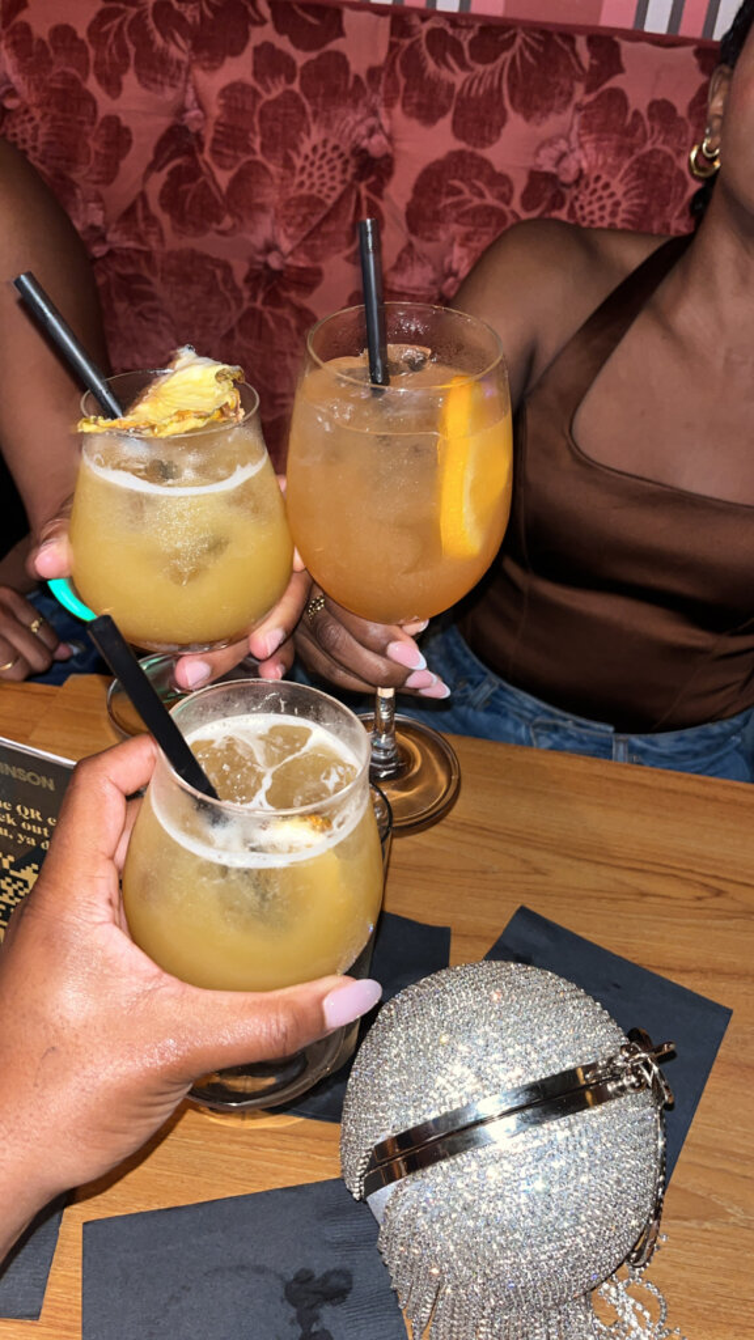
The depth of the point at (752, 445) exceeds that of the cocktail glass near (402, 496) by 32 cm.
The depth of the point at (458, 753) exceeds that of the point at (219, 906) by 27 cm.
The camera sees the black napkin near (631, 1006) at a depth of 64 cm.
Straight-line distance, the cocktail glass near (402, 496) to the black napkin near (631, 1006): 23 cm.
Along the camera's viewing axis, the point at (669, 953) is 67 cm out.
